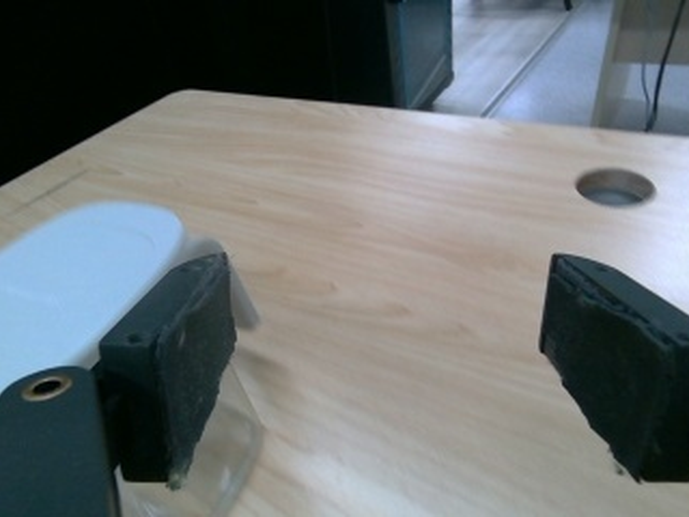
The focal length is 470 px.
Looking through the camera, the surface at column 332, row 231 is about 34.0 cm away.
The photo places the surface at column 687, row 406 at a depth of 6.7 cm.
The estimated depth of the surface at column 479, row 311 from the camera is 26.0 cm.
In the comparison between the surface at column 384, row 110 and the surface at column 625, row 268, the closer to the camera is the surface at column 625, row 268.
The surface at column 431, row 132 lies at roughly 42.9 cm from the camera.
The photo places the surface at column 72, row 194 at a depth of 45.6 cm.
